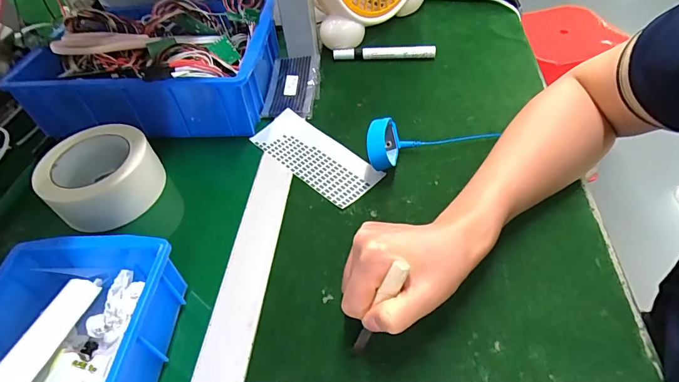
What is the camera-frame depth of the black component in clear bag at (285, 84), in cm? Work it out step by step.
Opposite edges: (305, 56), (305, 118)
True size parallel to the image plane: about 8.3 cm
Size in pixels = 118 - 56 = 62 px
Focal length: about 400 px
Distance = focal length * true size / size in pixels = 400 * 8.3 / 62 = 53.5 cm
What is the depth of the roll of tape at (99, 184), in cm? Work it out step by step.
Opposite edges: (50, 208), (151, 146)
True size parallel to the image plane: about 12.7 cm
Size in pixels = sqrt((151 - 50)^2 + (208 - 146)^2) = 119 px
Distance = focal length * true size / size in pixels = 400 * 12.7 / 119 = 42.7 cm
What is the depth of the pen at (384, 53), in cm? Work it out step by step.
Opposite edges: (332, 54), (436, 52)
True size parallel to the image plane: about 14.7 cm
Size in pixels = sqrt((436 - 332)^2 + (54 - 52)^2) = 104 px
Distance = focal length * true size / size in pixels = 400 * 14.7 / 104 = 56.5 cm
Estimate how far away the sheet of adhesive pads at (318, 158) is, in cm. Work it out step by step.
Opposite edges: (266, 126), (365, 193)
True size parallel to the image plane: about 13.6 cm
Size in pixels = sqrt((365 - 266)^2 + (193 - 126)^2) = 120 px
Distance = focal length * true size / size in pixels = 400 * 13.6 / 120 = 45.3 cm
